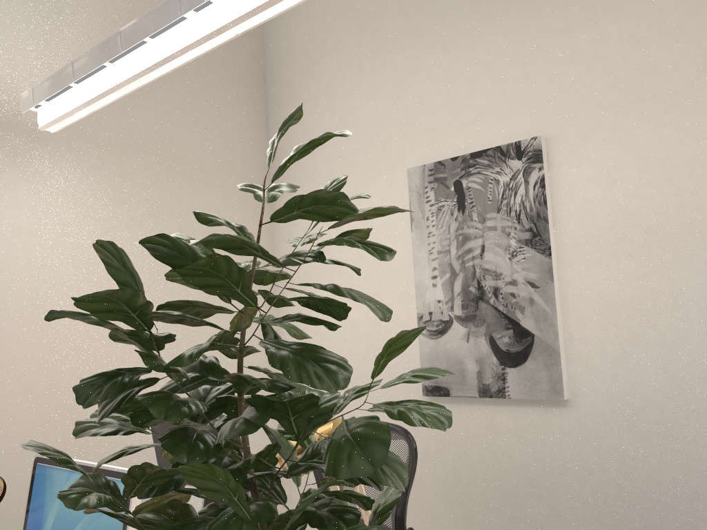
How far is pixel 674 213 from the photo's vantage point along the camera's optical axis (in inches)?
96.7

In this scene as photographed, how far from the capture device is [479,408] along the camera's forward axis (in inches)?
117

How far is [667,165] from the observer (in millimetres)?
2476

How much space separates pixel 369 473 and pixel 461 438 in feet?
8.37

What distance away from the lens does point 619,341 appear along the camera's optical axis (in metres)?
2.57

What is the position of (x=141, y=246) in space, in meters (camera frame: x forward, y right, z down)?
(3.17, -1.10, -0.14)

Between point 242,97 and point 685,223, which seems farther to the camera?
point 242,97

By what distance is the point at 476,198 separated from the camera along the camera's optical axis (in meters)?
2.96

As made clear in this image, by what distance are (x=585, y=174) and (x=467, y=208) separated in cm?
57

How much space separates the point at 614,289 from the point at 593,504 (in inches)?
36.3

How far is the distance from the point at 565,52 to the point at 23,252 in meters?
2.58

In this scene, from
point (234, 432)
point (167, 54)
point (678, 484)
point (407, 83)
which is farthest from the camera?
point (407, 83)

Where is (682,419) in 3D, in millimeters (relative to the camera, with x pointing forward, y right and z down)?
(2413, 1297, 574)

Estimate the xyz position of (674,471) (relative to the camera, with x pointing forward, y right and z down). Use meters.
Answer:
(2.42, 1.27, 0.78)

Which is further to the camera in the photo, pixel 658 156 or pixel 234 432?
pixel 658 156

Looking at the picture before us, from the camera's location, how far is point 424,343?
3.12 metres

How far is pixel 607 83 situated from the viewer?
2637 millimetres

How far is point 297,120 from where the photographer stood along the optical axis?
871 mm

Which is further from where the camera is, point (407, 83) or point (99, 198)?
point (407, 83)

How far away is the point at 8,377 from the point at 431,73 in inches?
97.2

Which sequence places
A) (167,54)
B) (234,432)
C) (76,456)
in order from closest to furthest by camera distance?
(234,432), (167,54), (76,456)

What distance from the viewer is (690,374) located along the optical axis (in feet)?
7.88

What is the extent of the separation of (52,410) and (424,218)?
197cm
